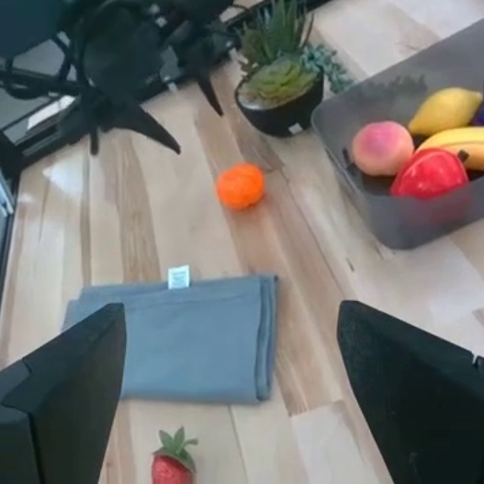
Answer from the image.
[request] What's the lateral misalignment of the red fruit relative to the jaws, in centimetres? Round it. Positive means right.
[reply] 18
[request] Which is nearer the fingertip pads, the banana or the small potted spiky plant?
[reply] banana
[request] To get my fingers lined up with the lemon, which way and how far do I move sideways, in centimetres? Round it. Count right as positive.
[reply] 22
